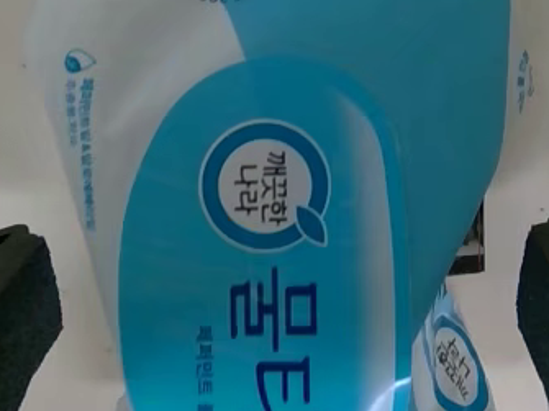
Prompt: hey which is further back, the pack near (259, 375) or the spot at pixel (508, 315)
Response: the spot at pixel (508, 315)

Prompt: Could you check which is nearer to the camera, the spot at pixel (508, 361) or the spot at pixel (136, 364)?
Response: the spot at pixel (136, 364)

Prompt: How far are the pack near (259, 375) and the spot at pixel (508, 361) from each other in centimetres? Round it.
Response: around 10 centimeters

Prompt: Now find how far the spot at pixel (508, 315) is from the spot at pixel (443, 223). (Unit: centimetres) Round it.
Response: around 8 centimeters

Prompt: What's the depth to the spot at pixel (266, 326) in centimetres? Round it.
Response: around 10 centimeters

